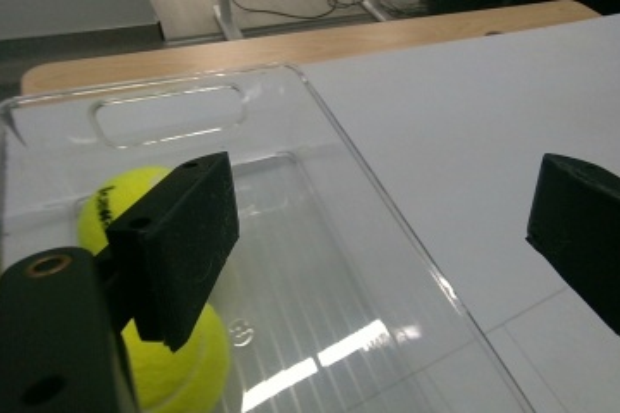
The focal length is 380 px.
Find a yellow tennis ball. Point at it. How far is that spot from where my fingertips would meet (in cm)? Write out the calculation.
Where the fingertips would meet: pixel (376, 190), depth ~ 10.8 cm
Yellow tennis ball: pixel (124, 188), depth ~ 17.3 cm
Forward = object depth - fingertip depth = 17.3 - 10.8 = 6.5 cm
Right of the fingertips ~ -11.4 cm
Down from the fingertips ~ -0.4 cm
Distance = sqrt(forward**2 + right**2 + down**2) = sqrt(6.5**2 + (-11.4)**2 + (-0.4)**2) = 13.1 cm
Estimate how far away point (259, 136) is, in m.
0.28
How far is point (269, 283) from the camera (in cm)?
21.8
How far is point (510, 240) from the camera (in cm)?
26.7
